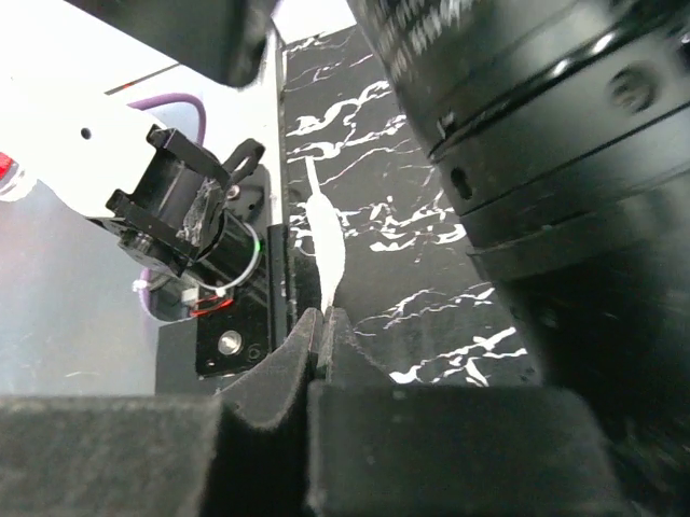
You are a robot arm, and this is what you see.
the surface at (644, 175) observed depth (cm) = 6.3
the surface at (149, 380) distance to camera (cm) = 39.8
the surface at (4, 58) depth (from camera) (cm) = 23.4
